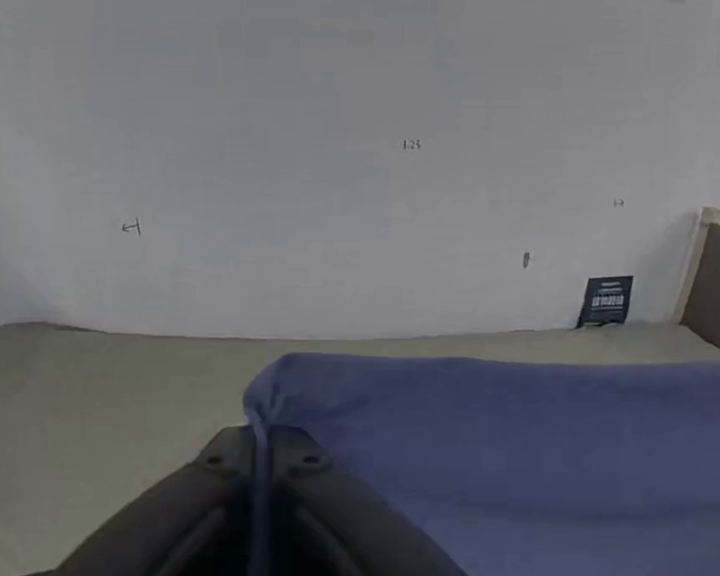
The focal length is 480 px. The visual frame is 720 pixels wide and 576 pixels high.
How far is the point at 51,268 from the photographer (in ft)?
3.37

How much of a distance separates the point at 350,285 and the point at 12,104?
93.0cm

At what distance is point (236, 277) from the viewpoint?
1.11 meters

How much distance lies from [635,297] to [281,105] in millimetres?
1169

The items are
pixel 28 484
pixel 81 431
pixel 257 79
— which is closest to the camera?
pixel 28 484

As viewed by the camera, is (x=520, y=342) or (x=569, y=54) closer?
(x=569, y=54)

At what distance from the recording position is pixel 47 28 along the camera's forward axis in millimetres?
777

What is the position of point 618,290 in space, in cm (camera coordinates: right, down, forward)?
(77.6, 2.5, 131.5)

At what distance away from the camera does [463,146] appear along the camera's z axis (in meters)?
1.05

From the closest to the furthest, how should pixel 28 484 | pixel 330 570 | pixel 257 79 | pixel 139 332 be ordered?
pixel 330 570 < pixel 28 484 < pixel 257 79 < pixel 139 332

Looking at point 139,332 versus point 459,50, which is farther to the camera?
point 139,332

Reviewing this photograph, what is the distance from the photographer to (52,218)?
973mm

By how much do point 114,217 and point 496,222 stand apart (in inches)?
36.32

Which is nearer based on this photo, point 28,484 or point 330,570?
point 330,570

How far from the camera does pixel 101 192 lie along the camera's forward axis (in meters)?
0.97

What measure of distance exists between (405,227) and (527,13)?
1.909 feet

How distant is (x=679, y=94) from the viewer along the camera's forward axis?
107.9 cm

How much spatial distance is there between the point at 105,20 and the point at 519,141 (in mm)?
981

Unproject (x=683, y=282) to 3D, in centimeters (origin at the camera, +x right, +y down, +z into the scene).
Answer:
(103.2, 1.1, 131.7)

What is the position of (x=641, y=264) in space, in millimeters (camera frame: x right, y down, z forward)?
(845, -49, 1289)

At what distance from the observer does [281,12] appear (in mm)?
862

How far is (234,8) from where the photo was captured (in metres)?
0.84

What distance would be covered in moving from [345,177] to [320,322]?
0.37 meters
